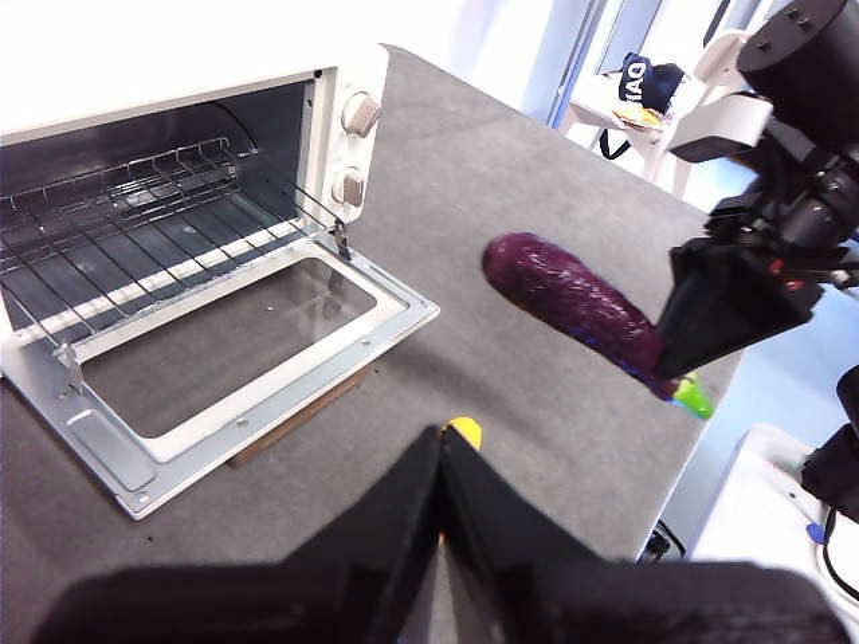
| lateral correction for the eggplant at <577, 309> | right |
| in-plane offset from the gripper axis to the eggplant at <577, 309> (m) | right: 0.080, down: 0.047 |
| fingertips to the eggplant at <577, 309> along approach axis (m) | 0.234 |
